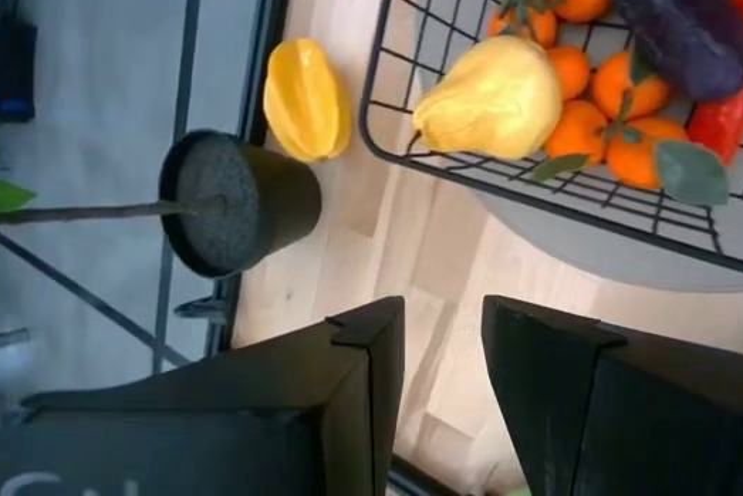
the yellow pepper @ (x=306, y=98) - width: 2.9 inches.
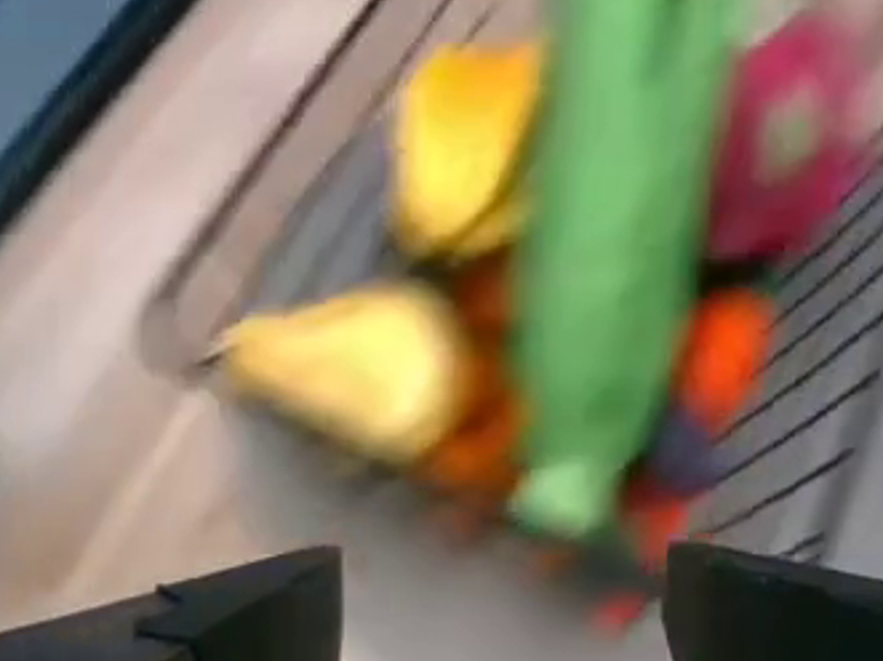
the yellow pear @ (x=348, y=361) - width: 2.4 inches.
